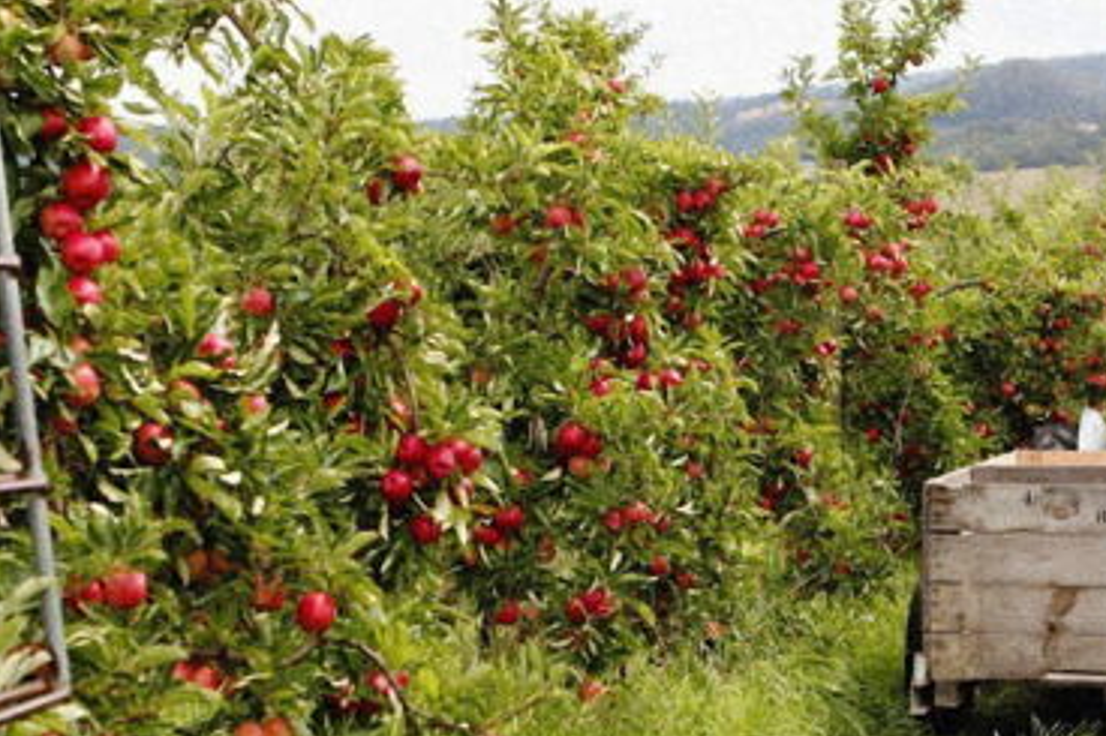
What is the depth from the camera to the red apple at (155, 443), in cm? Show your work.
Opposite edges: (152, 421), (152, 465)
True size across the line of sight ≈ 8.5 cm
Size in the image = 465 − 421 = 44 px
Focal length ≈ 1460 px
Distance = focal length × true size / size in the image = 1460 × 8.5 / 44 = 282.0 cm
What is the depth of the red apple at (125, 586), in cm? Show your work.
Opposite edges: (103, 589), (149, 589)
True size across the line of sight ≈ 8.3 cm
Size in the image = 149 − 103 = 46 px
Distance = focal length × true size / size in the image = 1460 × 8.3 / 46 = 263.4 cm
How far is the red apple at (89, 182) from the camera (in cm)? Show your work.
Opposite edges: (61, 184), (112, 184)
True size across the line of sight ≈ 9.1 cm
Size in the image = 112 − 61 = 51 px
Distance = focal length × true size / size in the image = 1460 × 9.1 / 51 = 260.5 cm
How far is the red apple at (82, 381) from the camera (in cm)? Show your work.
Opposite edges: (84, 361), (84, 407)
True size across the line of sight ≈ 8.0 cm
Size in the image = 407 − 361 = 46 px
Distance = focal length × true size / size in the image = 1460 × 8.0 / 46 = 253.9 cm
